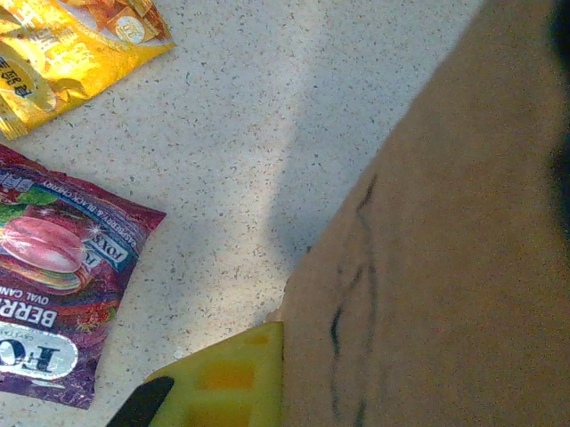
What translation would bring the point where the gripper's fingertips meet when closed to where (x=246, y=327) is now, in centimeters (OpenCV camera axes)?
(-3.6, 7.0, 22.0)

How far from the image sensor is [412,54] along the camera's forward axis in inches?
15.27

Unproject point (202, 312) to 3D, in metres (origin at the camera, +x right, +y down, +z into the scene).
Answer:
(-0.072, 0.087, 0.301)

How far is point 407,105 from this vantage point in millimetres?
383

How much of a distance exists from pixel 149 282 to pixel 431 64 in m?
0.380

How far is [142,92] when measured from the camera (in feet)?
0.955

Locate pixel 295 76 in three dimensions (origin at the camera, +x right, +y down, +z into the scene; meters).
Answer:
(0.010, -0.134, 0.339)

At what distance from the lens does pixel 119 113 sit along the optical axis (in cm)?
28.5

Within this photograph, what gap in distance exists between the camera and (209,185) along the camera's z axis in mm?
307

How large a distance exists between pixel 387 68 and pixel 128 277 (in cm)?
33.1

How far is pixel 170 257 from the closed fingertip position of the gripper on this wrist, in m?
0.224

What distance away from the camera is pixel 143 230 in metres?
0.268

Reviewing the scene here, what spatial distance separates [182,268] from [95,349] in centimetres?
8.6

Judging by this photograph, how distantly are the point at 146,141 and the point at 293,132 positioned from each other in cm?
13.4

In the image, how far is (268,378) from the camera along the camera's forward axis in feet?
0.212

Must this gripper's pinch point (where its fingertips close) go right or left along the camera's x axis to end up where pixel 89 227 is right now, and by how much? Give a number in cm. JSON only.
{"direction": "left", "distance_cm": 14.1}

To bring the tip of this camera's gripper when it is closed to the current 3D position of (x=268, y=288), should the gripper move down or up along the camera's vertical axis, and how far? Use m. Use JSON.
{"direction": "down", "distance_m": 0.036}

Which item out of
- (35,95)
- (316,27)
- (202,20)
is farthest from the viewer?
(316,27)

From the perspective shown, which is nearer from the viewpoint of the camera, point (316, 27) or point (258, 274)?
point (258, 274)

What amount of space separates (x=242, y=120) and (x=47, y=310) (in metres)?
0.214

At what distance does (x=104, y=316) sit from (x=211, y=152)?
15.7cm

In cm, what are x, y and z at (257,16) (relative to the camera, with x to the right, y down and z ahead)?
(-2.6, -18.7, 32.8)

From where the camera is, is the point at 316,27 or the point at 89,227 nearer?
the point at 89,227

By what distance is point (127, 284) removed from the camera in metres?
0.273

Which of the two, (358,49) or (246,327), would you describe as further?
(358,49)

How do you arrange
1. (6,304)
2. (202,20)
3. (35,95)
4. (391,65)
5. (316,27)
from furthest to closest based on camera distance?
(391,65), (316,27), (202,20), (35,95), (6,304)

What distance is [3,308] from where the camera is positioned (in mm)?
228
